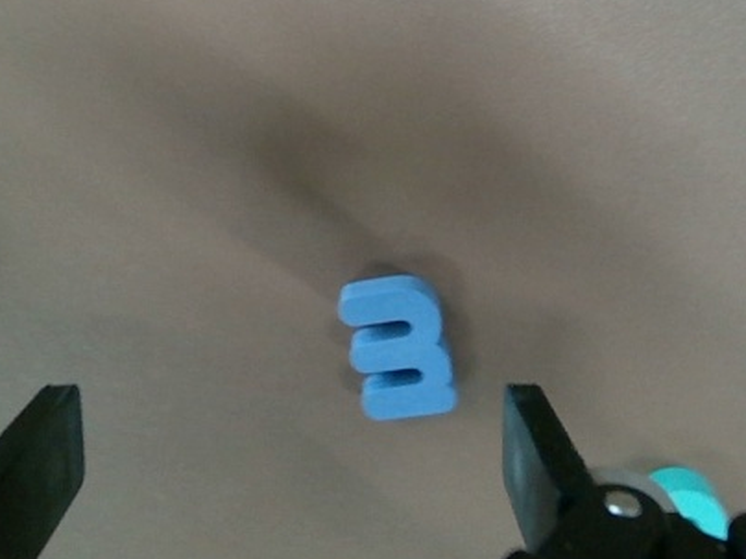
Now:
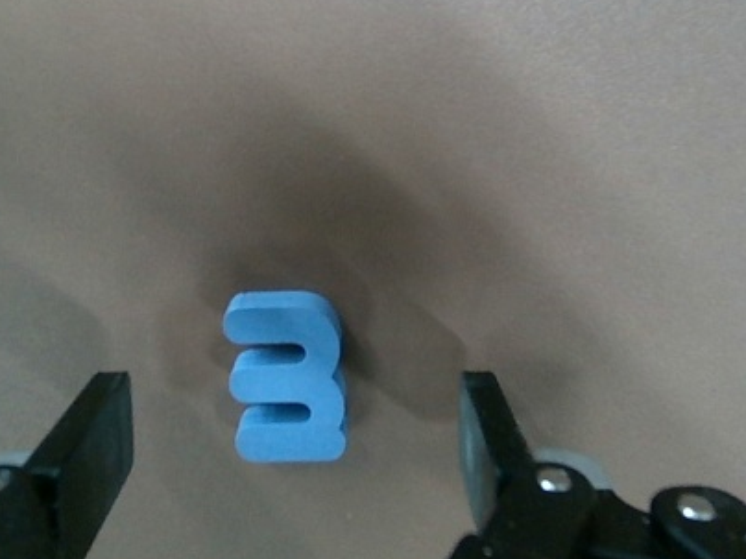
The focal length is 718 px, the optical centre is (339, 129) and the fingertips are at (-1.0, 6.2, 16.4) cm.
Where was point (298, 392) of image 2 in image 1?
[410, 359]
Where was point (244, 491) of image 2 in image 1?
[375, 444]
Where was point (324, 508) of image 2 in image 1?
[445, 451]
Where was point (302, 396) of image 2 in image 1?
[414, 363]
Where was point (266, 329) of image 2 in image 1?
[375, 311]
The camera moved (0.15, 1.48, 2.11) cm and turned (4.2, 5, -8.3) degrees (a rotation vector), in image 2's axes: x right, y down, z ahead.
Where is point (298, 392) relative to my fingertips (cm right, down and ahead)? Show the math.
Match in image 1: (410, 359)
Lens distortion: small
Without the rotation = (410, 359) rotated by (-4.2, -5, 8.3) degrees = (310, 421)
Parallax in y = 421 − 392 = 29 px
Pixels from centre = 421 − 129 = 292 px
Depth = (focal length × move down − pixels from centre × move ahead) / parallax = (718 × 1.48 − 292 × 2.11) / 29 = (1062.64 − 616.12) / 29 = 446.52 / 29 = 15.4 cm
Right of the camera = (x − centre x) × depth / focal length = (298 − 339) × 15.4 / 718 = -0.9 cm
Down from the camera = (y − centre y) × depth / focal length = (392 − 129) × 15.4 / 718 = 5.6 cm
From the fingertips = (right, down, depth) − fingertips = (-0.9, 5.6, 15.4) − (-1.0, 6.2, 16.4) = (0.1, -0.6, -1.0) cm
Would closing now pinch that exact spot? yes
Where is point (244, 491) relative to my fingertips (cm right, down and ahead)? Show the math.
Match in image 1: (375, 444)
Lens distortion: small
Without the rotation = (375, 444) rotated by (-4.2, -5, 8.3) degrees = (261, 507)
Parallax in x = 261 − 244 = 17 px
Pixels from centre = 261 − 339 = -78 px
Depth = (focal length × move right − pixels from centre × move ahead) / parallax = (718 × 0.15 − (-78) × 2.11) / 17 = (107.7 − (-164.58)) / 17 = 272.28 / 17 = 16.0 cm
Right of the camera = (x − centre x) × depth / focal length = (244 − 339) × 16.0 / 718 = -2.1 cm
Down from the camera = (y − centre y) × depth / focal length = (491 − 129) × 16.0 / 718 = 8.1 cm
From the fingertips = (right, down, depth) − fingertips = (-2.1, 8.1, 16.0) − (-1.0, 6.2, 16.4) = (-1.1, 1.9, -0.4) cm
Would closing now pinch that exact spot? no
